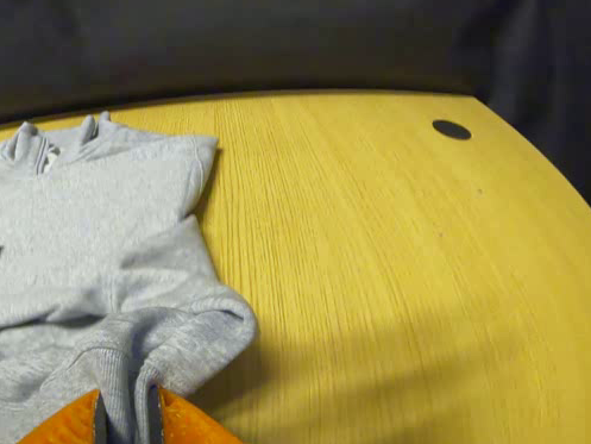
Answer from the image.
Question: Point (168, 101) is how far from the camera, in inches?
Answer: ~19.3 inches

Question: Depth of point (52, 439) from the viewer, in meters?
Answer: ~0.077 meters

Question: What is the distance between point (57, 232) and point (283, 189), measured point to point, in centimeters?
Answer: ~19.7 centimeters

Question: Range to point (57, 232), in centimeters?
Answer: ~25.3 centimeters

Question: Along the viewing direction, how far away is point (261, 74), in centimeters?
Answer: ~49.7 centimeters

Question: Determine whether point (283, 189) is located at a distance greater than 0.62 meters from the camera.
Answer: nope

